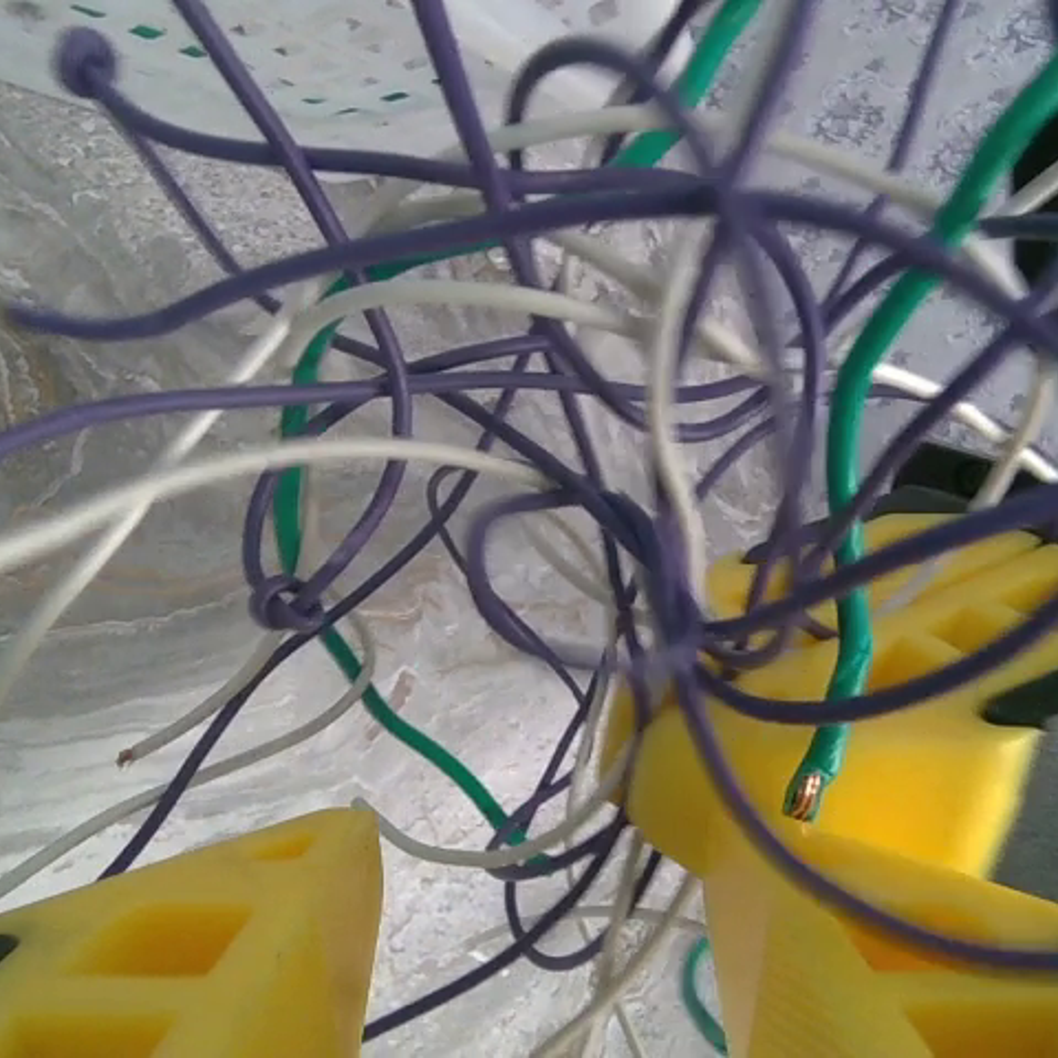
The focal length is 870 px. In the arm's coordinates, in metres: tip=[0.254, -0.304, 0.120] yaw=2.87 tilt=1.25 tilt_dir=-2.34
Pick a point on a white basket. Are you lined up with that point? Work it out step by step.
White basket: at (340, 67)
Going straight down, the gripper lands at: (47, 920)
Offset right in the image: about -0.023 m, ignoring height (the point only appears right of the landing spot because of the viewpoint)
Offset up in the image: about 0.149 m
Image right, in the arm's axes = (cos(yaw), sin(yaw)) = (cos(2.87), sin(2.87)) = (-0.963, 0.268)
Image up, in the arm's axes = (-sin(yaw), cos(yaw)) = (-0.268, -0.963)
Move = offset right * image right + offset up * image up = -0.023 * (-0.963, 0.268) + 0.149 * (-0.268, -0.963) = (-0.018, -0.150) m
New position = tip + move = (0.254, -0.304) + (-0.018, -0.150) = (0.236, -0.454) m
Length of the move = sqrt((-0.018)^2 + (-0.150)^2) = 0.151 m
Lined up (within 0.02 m)? 0.151 >= 0.02, so no
